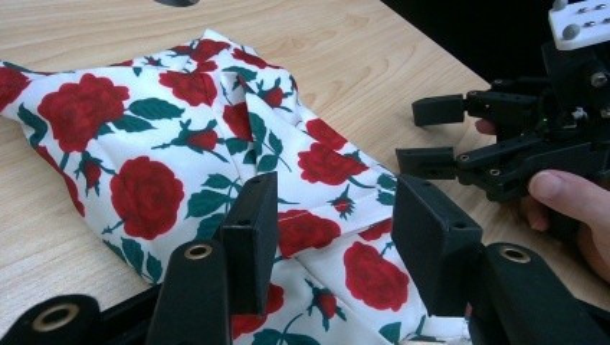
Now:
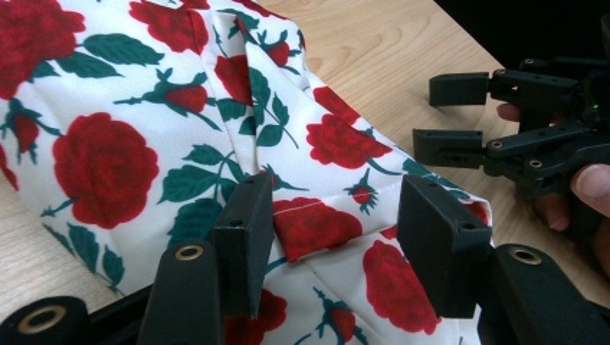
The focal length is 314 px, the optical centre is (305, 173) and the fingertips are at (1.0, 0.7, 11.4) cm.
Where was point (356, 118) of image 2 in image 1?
[343, 143]
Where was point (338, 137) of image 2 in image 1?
[324, 160]
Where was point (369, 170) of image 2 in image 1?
[349, 185]
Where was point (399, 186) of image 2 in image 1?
[373, 195]
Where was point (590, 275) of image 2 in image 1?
[577, 272]
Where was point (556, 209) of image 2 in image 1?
[535, 211]
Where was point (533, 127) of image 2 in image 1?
[507, 139]
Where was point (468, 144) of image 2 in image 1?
[441, 159]
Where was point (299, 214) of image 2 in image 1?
[291, 222]
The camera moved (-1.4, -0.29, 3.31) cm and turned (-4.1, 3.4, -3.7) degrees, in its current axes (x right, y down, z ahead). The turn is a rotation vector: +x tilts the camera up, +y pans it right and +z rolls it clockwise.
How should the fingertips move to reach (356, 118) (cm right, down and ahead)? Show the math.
Match in image 1: (343, 143)
Lens distortion: small
With the camera's turn undone = (343, 143) rotated by (4.1, -3.4, 3.7) degrees = (327, 122)
Shift in x = 327 - 356 = -29 px
Pixels from centre = 327 - 305 = 22 px
Depth = (focal length * move right - pixels from centre * move ahead) / shift = (314 * (-1.4) - 22 * 3.31) / (-29) = (-439.6 - 72.82) / (-29) = -512.42 / (-29) = 17.7 cm
Right of the camera = (x - centre x) * depth / focal length = (356 - 305) * 17.7 / 314 = 2.9 cm
Down from the camera = (y - centre y) * depth / focal length = (118 - 173) * 17.7 / 314 = -3.1 cm
Offset = (right, down, depth) - fingertips = (2.9, -3.1, 17.7) - (1.0, 0.7, 11.4) = (1.9, -3.8, 6.3) cm
If I closed now, would that point be between the fingertips? no
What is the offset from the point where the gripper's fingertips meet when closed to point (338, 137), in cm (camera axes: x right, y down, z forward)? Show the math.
Match in image 1: (324, 160)
Lens distortion: small
With the camera's turn undone = (324, 160) rotated by (4.1, -3.4, 3.7) degrees = (307, 138)
Shift in x = 307 - 338 = -31 px
Pixels from centre = 307 - 305 = 2 px
Depth = (focal length * move right - pixels from centre * move ahead) / shift = (314 * (-1.4) - 2 * 3.31) / (-31) = (-439.6 - 6.62) / (-31) = -446.22 / (-31) = 14.4 cm
Right of the camera = (x - centre x) * depth / focal length = (338 - 305) * 14.4 / 314 = 1.5 cm
Down from the camera = (y - centre y) * depth / focal length = (137 - 173) * 14.4 / 314 = -1.7 cm
Offset = (right, down, depth) - fingertips = (1.5, -1.7, 14.4) - (1.0, 0.7, 11.4) = (0.5, -2.4, 3.0) cm
If I closed now, would that point be between the fingertips? no
